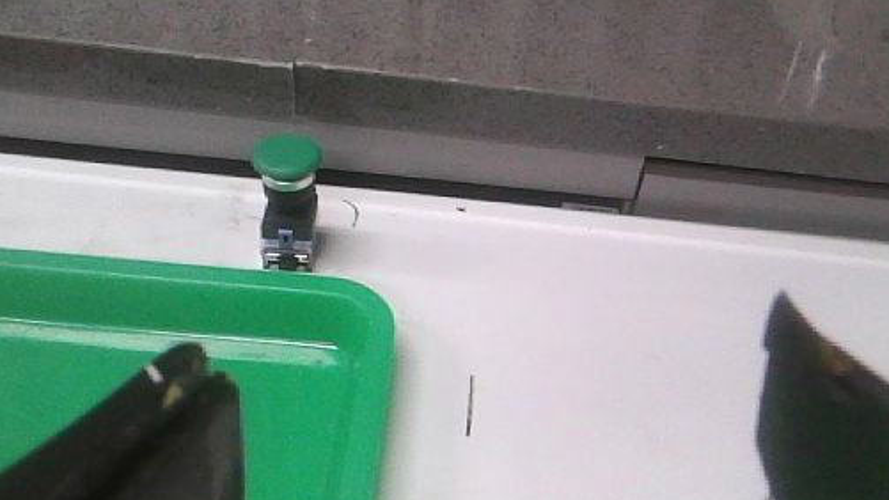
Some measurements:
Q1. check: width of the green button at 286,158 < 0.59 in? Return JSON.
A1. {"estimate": false}

